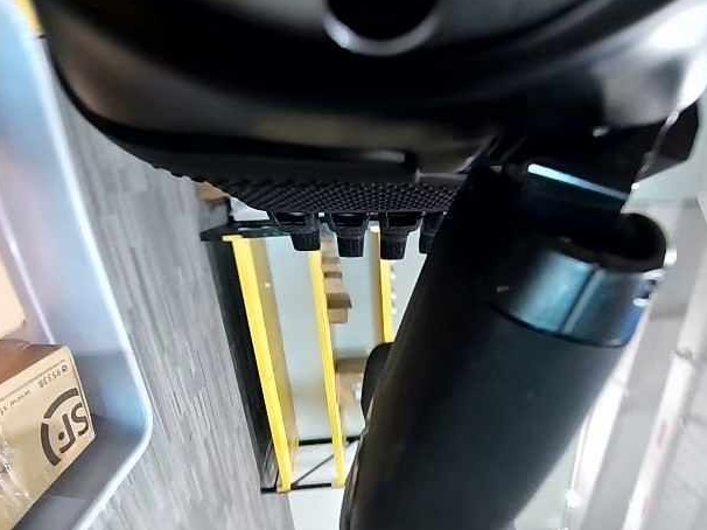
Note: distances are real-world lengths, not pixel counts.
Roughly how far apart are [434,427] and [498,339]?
2.6 centimetres

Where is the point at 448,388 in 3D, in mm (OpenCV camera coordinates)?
(19, 25, 69)

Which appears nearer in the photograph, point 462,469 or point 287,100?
point 287,100

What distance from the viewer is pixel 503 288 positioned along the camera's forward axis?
60mm

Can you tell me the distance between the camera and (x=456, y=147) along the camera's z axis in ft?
0.184

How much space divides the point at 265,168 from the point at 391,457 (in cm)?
7.0

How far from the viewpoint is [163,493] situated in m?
1.239

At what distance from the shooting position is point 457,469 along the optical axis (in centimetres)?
7.5

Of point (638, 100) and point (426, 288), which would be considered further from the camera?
point (426, 288)

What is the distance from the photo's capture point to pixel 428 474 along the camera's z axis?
7.7cm

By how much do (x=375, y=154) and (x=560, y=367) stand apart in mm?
50

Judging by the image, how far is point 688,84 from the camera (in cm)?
4.2

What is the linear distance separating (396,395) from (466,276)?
34 mm

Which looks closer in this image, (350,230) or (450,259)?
(450,259)

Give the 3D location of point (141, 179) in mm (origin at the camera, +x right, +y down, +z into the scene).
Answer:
(-763, -307, 1342)

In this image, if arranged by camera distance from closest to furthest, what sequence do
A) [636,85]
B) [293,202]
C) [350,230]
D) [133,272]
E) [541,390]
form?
[636,85] < [541,390] < [293,202] < [350,230] < [133,272]

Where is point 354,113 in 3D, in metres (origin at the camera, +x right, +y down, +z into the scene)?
(0.000, -0.022, 0.053)

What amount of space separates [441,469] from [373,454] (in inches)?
0.71

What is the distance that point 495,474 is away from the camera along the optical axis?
0.237ft

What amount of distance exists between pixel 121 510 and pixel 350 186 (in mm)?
1386

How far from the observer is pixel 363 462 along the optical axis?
91 mm

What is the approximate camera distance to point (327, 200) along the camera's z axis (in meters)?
0.090

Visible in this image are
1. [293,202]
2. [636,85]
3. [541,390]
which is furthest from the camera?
[293,202]
